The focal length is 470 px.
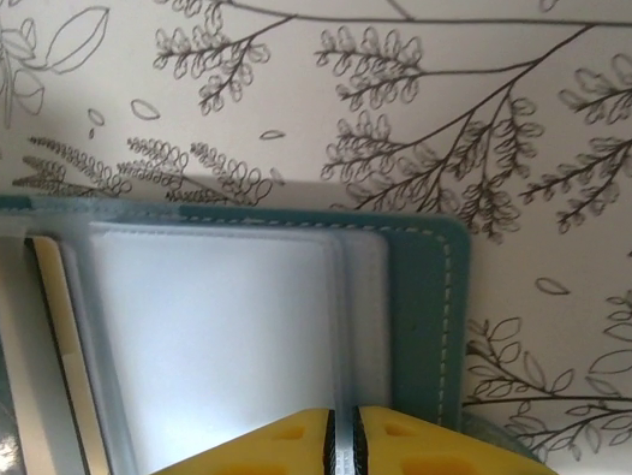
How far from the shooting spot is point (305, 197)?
3.65 inches

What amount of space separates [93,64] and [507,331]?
0.329ft

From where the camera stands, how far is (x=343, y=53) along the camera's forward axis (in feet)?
0.27

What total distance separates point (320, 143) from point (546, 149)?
3.9 centimetres

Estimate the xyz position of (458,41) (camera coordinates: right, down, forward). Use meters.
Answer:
(0.023, -0.032, 0.075)

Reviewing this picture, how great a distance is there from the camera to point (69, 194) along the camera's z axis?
114 millimetres

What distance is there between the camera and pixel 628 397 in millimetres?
81

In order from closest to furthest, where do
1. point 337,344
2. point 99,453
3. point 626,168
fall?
point 626,168
point 337,344
point 99,453

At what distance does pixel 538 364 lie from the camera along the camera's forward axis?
85 mm

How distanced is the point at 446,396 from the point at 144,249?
0.227 feet

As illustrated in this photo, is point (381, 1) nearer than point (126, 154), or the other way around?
point (381, 1)

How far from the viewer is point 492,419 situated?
9.2 cm

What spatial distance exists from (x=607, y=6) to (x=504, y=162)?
0.086ft

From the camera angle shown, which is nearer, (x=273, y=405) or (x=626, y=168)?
(x=626, y=168)

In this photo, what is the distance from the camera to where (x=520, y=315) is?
8.4 centimetres

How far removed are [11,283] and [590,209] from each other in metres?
0.13

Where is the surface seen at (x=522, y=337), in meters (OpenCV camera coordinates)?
(0.038, 0.019, 0.085)

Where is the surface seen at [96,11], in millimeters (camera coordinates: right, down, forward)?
(-44, -46, 98)

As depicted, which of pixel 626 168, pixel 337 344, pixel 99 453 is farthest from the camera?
pixel 99 453

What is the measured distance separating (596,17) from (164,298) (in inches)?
3.72

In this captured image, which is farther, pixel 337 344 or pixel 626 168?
pixel 337 344

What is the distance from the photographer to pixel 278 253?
92 millimetres

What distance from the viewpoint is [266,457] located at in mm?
71
